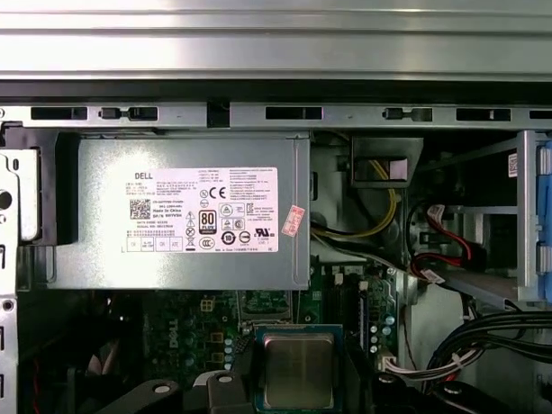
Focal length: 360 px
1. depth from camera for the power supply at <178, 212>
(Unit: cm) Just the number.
17.9
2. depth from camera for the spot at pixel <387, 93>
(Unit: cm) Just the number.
16.7
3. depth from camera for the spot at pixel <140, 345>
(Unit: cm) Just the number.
26.7
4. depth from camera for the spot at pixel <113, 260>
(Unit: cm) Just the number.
17.9
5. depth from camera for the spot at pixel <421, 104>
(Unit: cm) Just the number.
17.1
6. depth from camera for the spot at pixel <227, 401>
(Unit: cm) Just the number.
9.2
